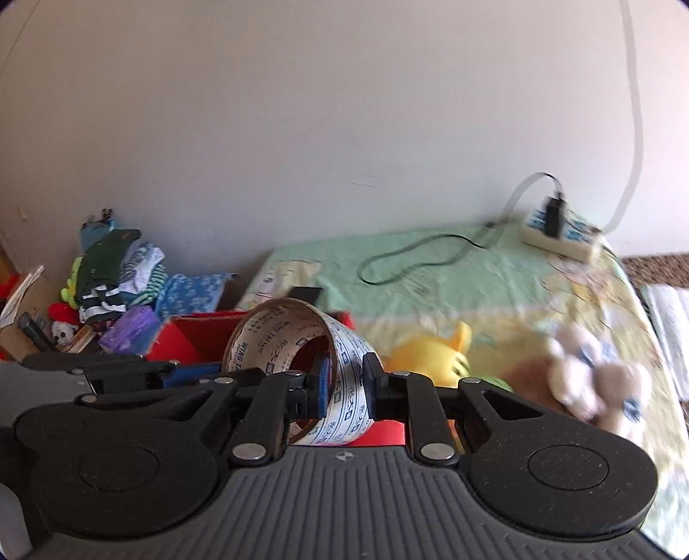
### Please tell me the depth of the green-yellow cartoon tablecloth @ (474, 276) as seen from the camera. [inches] Tell me briefly.
Looks like 21.0 inches.

### Range to point (234, 291), in inches? Tell me briefly.
It's 35.8 inches away.

### Calculate the distance from point (434, 419) to the green-yellow cartoon tablecloth @ (474, 276). [inches] Tell me briefly.
Looks like 20.0 inches.

### Which of these two is further from the camera: point (378, 525), point (598, 132)? Tell me briefly.
Point (598, 132) is more distant.

### Work out whether point (366, 185) or point (434, 419) is the more distant one. Tell me briefly.
Point (366, 185), by depth.

### Along the viewing direction, how far away is point (402, 276), in inches? Tell me briefly.
About 23.1 inches.

### Depth of point (467, 410) from the viewer, in inches? Tell me briefly.
Roughly 3.0 inches from the viewpoint.

